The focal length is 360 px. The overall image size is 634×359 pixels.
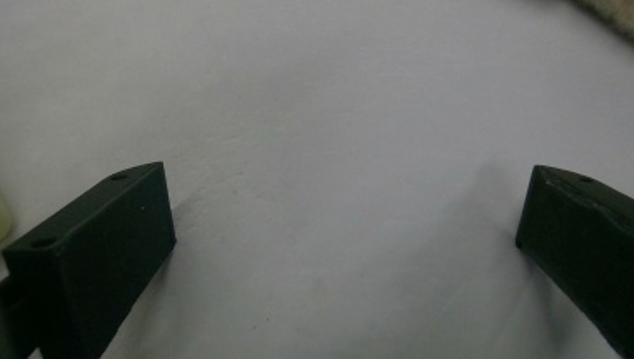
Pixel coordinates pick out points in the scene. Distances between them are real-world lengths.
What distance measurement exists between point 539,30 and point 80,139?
16.1 centimetres

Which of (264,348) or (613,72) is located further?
(613,72)

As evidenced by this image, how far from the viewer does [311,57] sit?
125mm

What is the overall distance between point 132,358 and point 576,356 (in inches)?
4.16

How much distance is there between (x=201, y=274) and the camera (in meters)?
0.093

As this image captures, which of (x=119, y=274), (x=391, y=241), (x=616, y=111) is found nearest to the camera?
(x=119, y=274)

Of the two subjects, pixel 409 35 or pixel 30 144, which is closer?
pixel 30 144

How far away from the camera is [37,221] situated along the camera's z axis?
0.098m

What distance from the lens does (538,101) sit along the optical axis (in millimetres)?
119

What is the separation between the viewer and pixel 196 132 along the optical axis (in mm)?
111

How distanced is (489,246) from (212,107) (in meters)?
0.091

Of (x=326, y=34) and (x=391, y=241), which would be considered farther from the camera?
(x=326, y=34)

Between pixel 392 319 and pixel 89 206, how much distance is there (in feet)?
0.232

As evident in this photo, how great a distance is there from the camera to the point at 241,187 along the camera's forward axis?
0.103 metres

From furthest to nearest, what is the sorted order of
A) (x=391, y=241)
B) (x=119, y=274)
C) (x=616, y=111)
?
1. (x=616, y=111)
2. (x=391, y=241)
3. (x=119, y=274)

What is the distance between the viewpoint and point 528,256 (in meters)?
0.096

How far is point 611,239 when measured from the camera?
0.062 meters

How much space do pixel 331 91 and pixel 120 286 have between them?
8.2 centimetres

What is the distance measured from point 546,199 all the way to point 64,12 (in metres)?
0.164

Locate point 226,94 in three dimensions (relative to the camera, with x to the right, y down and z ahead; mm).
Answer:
(-29, -27, 118)

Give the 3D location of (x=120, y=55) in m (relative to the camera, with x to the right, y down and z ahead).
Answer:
(-0.066, -0.042, 0.124)

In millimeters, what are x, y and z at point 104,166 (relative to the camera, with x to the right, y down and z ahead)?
(-62, -4, 106)

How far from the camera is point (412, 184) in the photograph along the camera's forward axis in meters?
0.104
